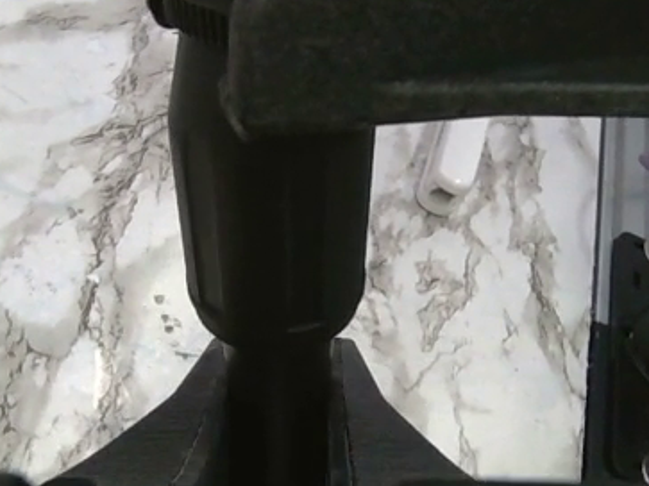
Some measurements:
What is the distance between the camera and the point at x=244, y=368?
10.5 cm
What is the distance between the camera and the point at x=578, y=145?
59.3 cm
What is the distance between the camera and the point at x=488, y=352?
44.9 cm
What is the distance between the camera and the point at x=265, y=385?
10.5 cm
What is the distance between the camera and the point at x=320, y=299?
9.5 cm
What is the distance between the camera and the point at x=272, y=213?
8.5 cm
